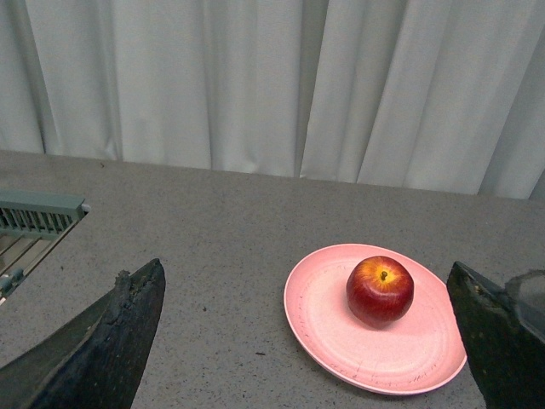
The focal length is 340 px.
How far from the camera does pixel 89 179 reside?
702mm

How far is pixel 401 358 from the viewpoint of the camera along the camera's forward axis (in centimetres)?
39.0

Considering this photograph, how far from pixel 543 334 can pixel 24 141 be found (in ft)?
3.172

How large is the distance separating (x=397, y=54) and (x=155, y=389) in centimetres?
61.0

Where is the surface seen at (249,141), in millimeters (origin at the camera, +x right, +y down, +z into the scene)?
(-47, -146, 723)

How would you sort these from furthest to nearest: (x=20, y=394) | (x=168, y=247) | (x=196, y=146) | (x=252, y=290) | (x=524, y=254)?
1. (x=196, y=146)
2. (x=524, y=254)
3. (x=168, y=247)
4. (x=252, y=290)
5. (x=20, y=394)

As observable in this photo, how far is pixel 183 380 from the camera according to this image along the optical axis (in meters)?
0.359

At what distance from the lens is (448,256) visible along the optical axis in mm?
558

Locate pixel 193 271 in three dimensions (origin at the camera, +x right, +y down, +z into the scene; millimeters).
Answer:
(-114, 89, 494)

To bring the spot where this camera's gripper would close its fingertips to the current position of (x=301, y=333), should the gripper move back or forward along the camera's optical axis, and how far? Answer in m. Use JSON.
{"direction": "forward", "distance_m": 0.299}

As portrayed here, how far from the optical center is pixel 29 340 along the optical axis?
0.389 m

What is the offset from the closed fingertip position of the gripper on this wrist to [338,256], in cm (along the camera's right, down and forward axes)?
(8.9, 5.1, 40.4)

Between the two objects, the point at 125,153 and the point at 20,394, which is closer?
the point at 20,394

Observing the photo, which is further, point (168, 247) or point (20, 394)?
point (168, 247)

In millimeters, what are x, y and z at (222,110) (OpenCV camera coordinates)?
(-101, -204, 695)

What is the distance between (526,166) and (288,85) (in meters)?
0.523

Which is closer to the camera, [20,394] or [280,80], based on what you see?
[20,394]

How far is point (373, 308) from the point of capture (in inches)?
15.25

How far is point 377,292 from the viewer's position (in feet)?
1.270

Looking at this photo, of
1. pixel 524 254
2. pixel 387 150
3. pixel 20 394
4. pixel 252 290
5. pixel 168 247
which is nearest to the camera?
pixel 20 394

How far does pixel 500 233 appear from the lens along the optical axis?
2.058 feet

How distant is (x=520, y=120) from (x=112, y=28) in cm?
79.9

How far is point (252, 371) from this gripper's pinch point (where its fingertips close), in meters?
0.314

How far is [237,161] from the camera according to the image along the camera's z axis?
0.752 metres

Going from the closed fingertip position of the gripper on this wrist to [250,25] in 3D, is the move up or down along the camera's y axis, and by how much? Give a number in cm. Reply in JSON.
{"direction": "up", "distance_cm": 34.4}

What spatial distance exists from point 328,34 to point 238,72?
17.8 cm

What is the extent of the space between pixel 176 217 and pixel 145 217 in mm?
55
